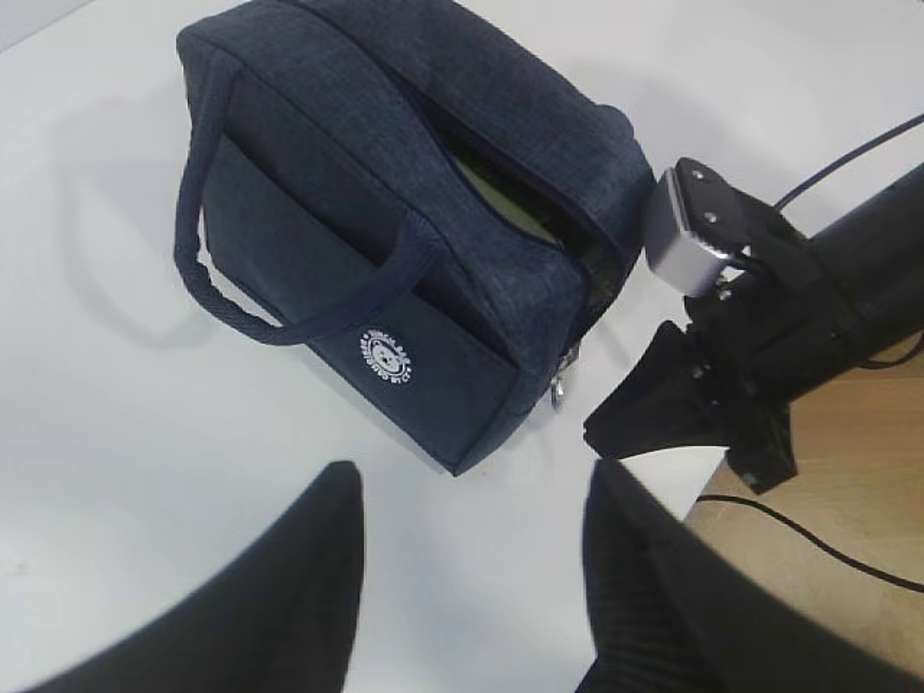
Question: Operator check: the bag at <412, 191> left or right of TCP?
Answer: Left

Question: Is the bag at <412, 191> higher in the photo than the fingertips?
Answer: Yes

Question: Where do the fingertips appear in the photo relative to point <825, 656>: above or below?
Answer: Above

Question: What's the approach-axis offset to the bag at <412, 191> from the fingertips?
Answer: Around 15.7 cm

